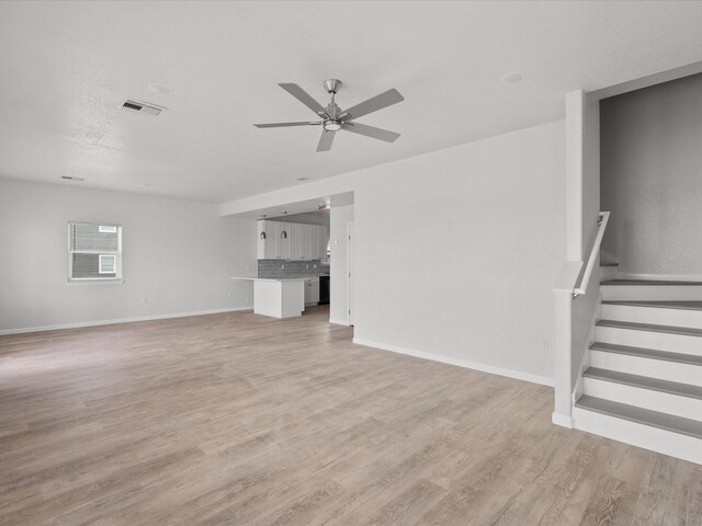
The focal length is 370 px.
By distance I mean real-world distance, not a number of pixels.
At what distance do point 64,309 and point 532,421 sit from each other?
843 centimetres

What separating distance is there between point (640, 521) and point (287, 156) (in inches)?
198

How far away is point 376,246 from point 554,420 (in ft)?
10.9

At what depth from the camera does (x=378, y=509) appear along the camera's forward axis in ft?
6.48

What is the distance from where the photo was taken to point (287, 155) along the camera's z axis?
17.0ft

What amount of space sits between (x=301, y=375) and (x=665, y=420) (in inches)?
130

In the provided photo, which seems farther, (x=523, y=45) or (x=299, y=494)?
(x=523, y=45)

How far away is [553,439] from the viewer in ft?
8.96

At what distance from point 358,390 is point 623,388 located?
2291mm

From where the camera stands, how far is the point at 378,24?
2.33 m

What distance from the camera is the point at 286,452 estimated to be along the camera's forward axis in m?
2.58

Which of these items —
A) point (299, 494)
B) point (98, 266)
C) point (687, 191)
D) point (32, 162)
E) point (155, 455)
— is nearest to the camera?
point (299, 494)

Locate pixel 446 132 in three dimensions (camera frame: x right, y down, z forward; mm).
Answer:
(1108, -1513, 4223)

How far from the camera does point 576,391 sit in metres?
2.99

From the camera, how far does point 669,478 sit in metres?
2.23

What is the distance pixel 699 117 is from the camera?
3906 millimetres

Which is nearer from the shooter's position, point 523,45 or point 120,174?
point 523,45

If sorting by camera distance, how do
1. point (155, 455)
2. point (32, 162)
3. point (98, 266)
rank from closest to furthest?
point (155, 455)
point (32, 162)
point (98, 266)

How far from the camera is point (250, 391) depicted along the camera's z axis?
148 inches

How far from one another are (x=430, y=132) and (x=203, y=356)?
4.25m

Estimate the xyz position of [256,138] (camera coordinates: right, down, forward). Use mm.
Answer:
(-1172, -1538, 4520)

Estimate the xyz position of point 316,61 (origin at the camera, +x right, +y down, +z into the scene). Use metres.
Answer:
(-0.26, -1.51, 2.75)

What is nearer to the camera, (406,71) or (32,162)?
(406,71)
